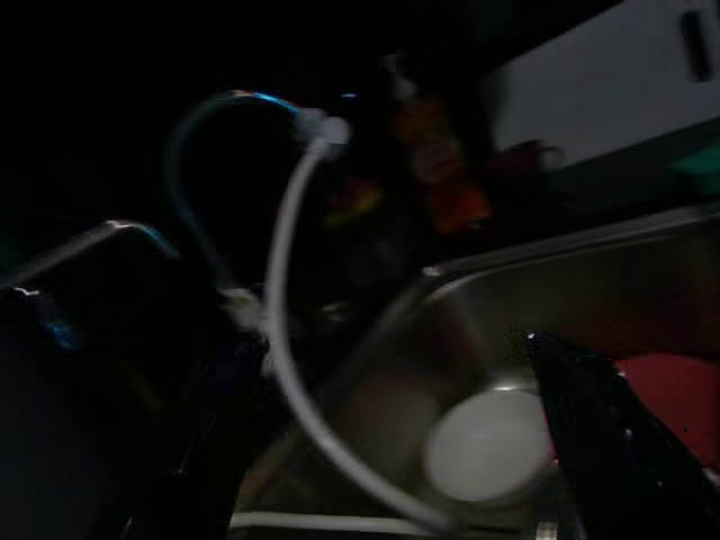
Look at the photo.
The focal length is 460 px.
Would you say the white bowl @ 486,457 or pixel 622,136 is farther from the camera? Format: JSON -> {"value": "pixel 622,136"}
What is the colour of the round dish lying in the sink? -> White
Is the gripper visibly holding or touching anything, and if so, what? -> The photo is too dark and blurred to tell whether the gripper is holding or touching anything.
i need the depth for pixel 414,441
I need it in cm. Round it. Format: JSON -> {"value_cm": 54}
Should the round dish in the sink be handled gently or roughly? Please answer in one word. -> Gently
